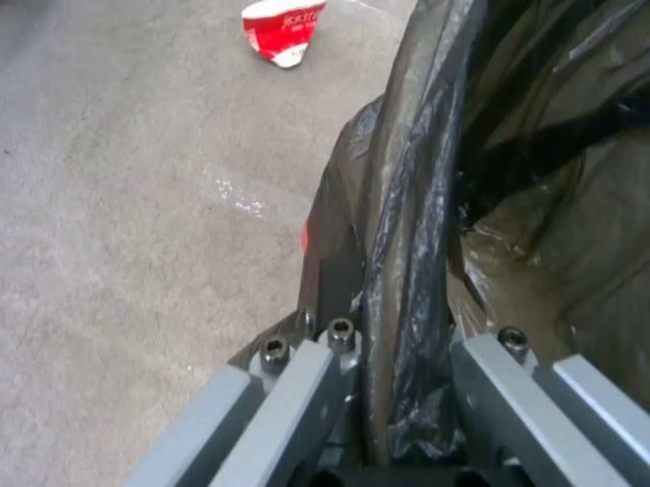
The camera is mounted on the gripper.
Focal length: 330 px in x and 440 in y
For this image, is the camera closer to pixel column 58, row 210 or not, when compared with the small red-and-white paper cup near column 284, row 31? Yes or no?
Yes
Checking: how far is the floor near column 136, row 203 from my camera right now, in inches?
17.6 in.
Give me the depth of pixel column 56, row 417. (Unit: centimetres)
Maybe 34.9 cm.
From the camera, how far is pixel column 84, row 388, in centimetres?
36.3 cm.
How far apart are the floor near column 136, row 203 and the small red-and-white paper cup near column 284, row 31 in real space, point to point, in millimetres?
Approximately 312 mm.
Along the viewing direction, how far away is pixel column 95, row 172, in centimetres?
Around 44.8 cm.
